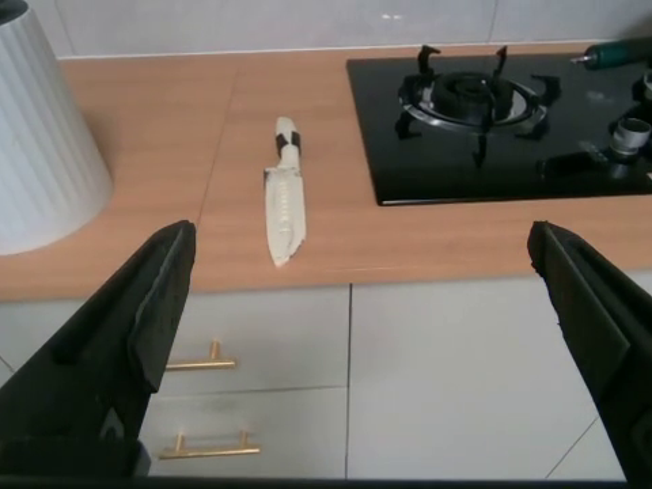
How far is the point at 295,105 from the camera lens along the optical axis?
63.9cm

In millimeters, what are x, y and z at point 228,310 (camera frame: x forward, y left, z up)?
(490, 107, -72)

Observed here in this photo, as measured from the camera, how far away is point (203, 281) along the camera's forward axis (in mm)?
431

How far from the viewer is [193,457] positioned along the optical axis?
27.13 inches

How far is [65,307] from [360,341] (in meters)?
0.324

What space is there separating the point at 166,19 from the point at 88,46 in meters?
0.161

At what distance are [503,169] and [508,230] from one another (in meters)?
0.103

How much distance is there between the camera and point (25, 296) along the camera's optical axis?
16.73 inches

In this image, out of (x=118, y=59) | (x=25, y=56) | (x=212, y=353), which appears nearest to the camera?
(x=25, y=56)

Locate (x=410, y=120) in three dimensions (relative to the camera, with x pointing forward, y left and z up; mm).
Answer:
(601, -114, 168)

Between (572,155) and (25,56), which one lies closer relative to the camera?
(25,56)

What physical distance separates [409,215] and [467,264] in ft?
0.261

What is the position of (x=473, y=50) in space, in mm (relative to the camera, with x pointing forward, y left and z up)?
(826, -275, 362)

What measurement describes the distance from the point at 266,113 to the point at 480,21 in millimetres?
505

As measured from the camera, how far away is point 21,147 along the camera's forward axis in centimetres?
39.3

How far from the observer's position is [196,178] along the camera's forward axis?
1.688 feet

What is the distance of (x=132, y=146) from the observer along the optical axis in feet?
1.859

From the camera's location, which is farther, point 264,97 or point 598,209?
point 264,97

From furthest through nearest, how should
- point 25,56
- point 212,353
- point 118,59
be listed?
point 118,59
point 212,353
point 25,56

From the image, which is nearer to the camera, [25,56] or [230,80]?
[25,56]

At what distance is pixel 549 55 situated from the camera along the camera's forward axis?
0.751m

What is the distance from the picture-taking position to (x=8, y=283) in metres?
0.416

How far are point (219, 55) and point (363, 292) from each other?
21.45 inches
